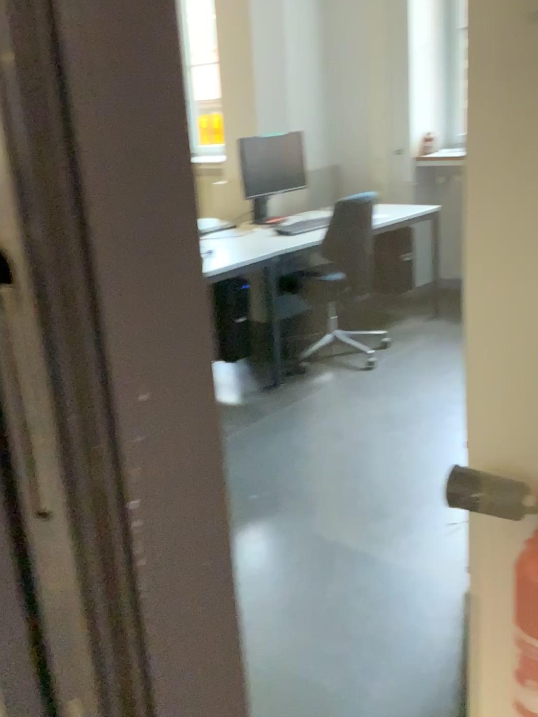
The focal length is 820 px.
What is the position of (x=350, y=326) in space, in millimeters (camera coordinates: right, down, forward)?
(252, -99, 2534)

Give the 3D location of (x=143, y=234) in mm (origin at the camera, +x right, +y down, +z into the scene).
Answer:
(-46, -45, 298)

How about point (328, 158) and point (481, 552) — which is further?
point (328, 158)

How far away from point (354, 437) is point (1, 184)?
241cm

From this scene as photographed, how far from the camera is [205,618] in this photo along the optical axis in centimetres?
36

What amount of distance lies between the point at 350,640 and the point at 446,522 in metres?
0.49

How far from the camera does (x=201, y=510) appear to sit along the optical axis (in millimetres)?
346

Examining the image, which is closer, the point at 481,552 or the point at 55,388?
the point at 55,388

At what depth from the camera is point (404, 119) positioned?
2.22 metres

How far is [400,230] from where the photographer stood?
2.33 m

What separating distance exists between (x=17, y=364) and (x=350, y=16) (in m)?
2.14

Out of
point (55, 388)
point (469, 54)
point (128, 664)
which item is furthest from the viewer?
point (469, 54)

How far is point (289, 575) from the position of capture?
2733 millimetres

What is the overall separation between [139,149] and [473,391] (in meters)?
1.06

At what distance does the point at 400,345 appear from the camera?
8.10 ft

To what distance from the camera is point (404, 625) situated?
241cm

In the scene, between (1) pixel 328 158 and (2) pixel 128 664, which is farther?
(1) pixel 328 158

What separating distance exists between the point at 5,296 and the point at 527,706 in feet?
4.25

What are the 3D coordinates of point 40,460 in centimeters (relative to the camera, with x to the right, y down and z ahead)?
(-9, 4, 33)

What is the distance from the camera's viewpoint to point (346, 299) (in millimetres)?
2511

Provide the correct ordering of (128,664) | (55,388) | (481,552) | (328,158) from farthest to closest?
1. (328,158)
2. (481,552)
3. (128,664)
4. (55,388)

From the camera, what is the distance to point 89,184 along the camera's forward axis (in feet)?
0.91

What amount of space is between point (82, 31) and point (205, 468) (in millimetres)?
175
